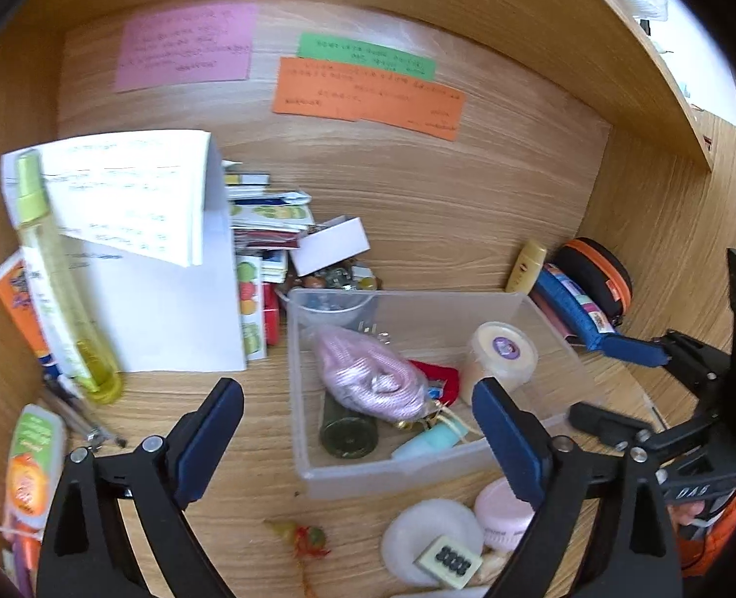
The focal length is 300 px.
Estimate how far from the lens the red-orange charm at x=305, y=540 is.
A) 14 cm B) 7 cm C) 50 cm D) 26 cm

A)

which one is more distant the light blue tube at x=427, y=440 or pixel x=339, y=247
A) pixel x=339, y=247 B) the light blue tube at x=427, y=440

A)

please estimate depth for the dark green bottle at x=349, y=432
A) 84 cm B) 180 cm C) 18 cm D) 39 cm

C)

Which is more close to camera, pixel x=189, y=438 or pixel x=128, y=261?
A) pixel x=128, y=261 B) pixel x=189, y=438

B)

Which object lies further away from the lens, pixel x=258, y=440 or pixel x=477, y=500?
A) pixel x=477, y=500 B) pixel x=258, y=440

B)

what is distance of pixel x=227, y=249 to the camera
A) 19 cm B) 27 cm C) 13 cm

A)

